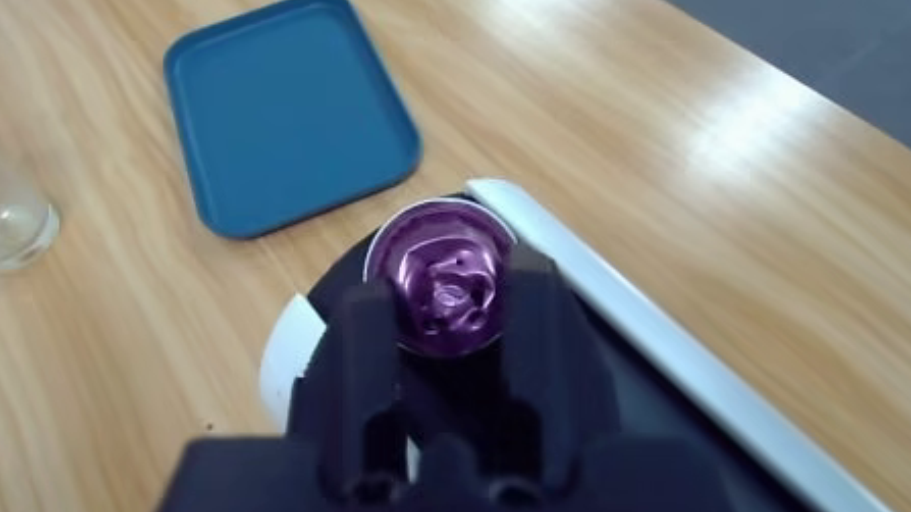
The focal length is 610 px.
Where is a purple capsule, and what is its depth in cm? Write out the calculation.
Position in the image: (445, 282)
Opposite edges: (425, 355), (447, 198)
Span in pixels = √((447 - 425)² + (355 - 198)²) = 159 px
Physical span ≈ 3.2 cm
Depth = focal length × physical span / span in pixels = 610 × 3.2 / 159 = 12.3 cm
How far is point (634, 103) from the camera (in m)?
0.454
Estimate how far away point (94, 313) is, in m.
0.417
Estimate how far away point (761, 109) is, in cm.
43.8
